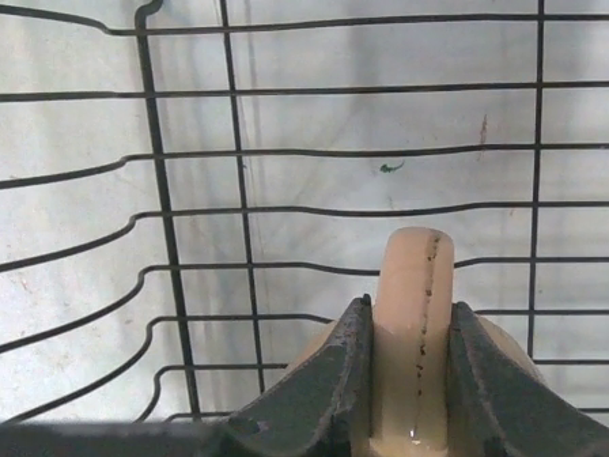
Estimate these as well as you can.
What's the straight distance from the point at (112, 57) over to the point at (442, 278)? Answer in centimeters. Roughly is fine. Tell me briefly. Estimated: 23 centimeters.
What's the straight distance from the point at (549, 343) over to the point at (89, 29)? Answer in centimeters. Roughly is fine. Tell me briefly. Estimated: 27 centimeters.
What's the straight distance from the point at (260, 138) over to the point at (132, 132)? Answer in centimeters. Roughly is fine. Tell me briefly. Estimated: 6 centimeters.
What's the distance to the point at (260, 138) from the camera position? Answer in centimeters. Roughly is fine. Answer in a sentence. It's 29 centimeters away.
How far does the camera sit from the point at (132, 132)? Answer in centimeters. Roughly is fine. Answer in a sentence. Its depth is about 31 centimeters.
Which one is farther, camera-wise: the point at (442, 278) or the point at (549, 343)? Answer in a sentence. The point at (549, 343) is the farther one.
